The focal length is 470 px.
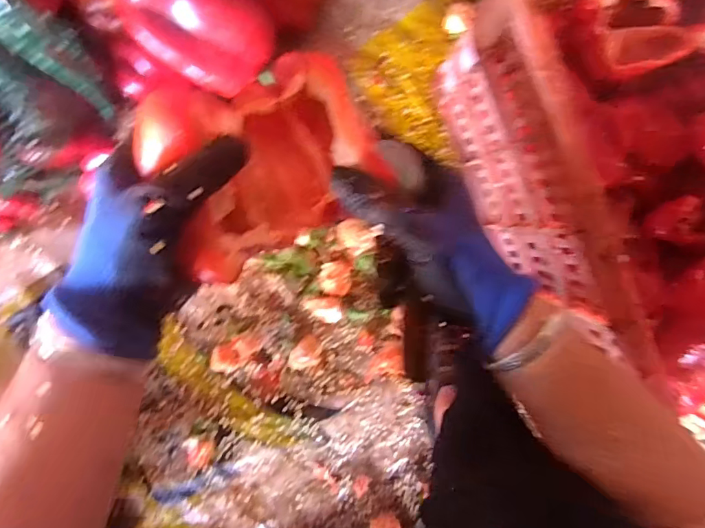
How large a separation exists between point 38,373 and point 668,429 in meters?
0.35

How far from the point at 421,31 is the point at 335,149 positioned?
347 mm

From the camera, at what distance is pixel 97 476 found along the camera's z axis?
11.06 inches

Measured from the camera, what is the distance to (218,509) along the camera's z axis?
2.030ft

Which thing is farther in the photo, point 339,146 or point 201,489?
point 201,489

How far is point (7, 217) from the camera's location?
522mm

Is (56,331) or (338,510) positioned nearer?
(56,331)

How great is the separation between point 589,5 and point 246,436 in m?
0.61

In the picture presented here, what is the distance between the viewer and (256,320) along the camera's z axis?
59.2 cm

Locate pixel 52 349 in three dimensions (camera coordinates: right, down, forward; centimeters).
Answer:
(-16.0, 4.5, 26.9)

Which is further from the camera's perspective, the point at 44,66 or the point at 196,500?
the point at 196,500

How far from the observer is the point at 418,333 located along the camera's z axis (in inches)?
13.31

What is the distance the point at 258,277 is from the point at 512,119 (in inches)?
13.37

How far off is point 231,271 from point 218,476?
0.42m

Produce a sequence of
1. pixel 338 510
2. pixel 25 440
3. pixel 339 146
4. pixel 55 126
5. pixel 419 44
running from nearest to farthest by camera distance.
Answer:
1. pixel 25 440
2. pixel 339 146
3. pixel 55 126
4. pixel 419 44
5. pixel 338 510

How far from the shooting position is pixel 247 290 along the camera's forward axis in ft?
1.91

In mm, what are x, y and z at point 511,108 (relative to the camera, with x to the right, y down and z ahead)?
(139, -136, 398)

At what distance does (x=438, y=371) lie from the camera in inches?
21.79

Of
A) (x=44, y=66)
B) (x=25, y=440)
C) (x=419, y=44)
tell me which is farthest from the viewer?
(x=419, y=44)

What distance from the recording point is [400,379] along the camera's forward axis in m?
0.60

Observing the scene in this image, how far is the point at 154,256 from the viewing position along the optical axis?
26.5 cm

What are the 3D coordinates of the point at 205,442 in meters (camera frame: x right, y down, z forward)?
(-0.173, 0.214, 0.589)

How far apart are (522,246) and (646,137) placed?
0.534ft
